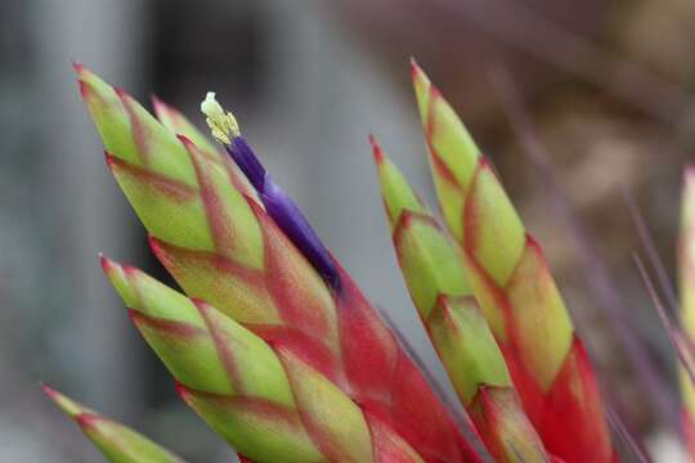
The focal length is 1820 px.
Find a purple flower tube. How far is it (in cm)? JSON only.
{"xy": [270, 193], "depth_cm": 24.7}
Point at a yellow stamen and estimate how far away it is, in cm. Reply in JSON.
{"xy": [219, 120], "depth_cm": 25.0}
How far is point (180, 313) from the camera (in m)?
0.23
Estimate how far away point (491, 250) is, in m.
0.26
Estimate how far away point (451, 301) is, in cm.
24.3
